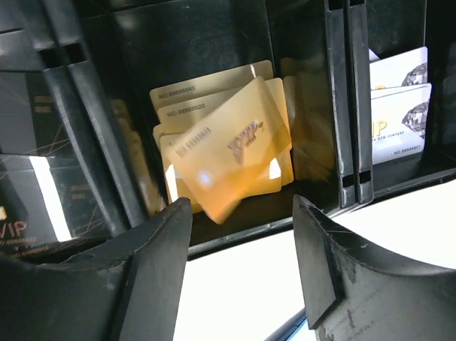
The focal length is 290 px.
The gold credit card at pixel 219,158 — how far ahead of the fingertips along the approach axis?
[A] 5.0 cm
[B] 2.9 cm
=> [A]
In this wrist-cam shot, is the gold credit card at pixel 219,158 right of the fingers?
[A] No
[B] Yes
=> [A]
